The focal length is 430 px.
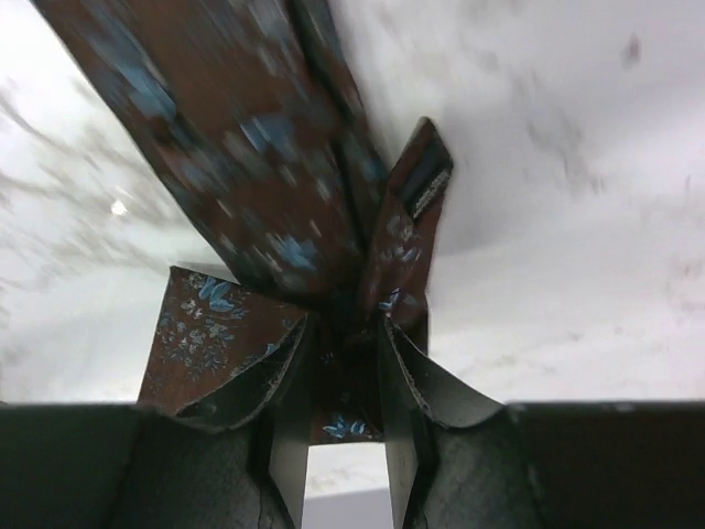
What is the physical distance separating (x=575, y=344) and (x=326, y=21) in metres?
0.195

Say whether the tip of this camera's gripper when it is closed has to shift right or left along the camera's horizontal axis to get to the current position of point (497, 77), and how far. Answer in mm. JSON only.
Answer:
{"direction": "right", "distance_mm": 42}

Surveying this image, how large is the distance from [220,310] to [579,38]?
137 millimetres

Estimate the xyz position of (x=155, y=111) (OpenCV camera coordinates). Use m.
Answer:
(-0.053, -0.042, 0.117)

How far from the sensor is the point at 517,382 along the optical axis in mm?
247

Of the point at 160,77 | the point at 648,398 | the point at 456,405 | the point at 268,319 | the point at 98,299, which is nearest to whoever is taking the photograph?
the point at 456,405

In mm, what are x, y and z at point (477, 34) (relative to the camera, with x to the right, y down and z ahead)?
(32, -58, 107)

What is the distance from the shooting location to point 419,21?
105 mm

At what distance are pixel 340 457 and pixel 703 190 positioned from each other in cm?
27.9

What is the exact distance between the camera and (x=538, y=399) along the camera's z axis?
0.264 m

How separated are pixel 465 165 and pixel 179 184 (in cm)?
9.0

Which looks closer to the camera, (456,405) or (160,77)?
(456,405)

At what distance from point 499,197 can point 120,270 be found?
0.143 metres

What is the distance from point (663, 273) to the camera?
180mm

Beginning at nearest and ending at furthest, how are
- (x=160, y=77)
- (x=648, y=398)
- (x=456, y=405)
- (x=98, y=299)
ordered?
(x=456, y=405)
(x=160, y=77)
(x=98, y=299)
(x=648, y=398)

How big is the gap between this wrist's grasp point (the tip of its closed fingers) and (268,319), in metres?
0.027

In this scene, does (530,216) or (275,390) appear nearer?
(275,390)

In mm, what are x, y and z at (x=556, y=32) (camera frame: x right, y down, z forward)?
(52, -59, 108)

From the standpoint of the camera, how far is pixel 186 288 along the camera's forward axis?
159 mm

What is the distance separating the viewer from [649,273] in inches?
7.07

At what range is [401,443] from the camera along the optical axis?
80 millimetres

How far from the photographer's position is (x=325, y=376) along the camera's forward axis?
0.512 feet

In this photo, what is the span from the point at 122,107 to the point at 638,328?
237mm

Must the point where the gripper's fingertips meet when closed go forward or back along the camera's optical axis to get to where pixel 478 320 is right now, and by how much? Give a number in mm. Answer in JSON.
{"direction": "forward", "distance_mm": 50}

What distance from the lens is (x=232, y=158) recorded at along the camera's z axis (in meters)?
0.127

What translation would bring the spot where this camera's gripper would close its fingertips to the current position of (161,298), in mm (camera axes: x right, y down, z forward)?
(-77, -7, 30)

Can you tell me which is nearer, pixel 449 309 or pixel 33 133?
pixel 33 133
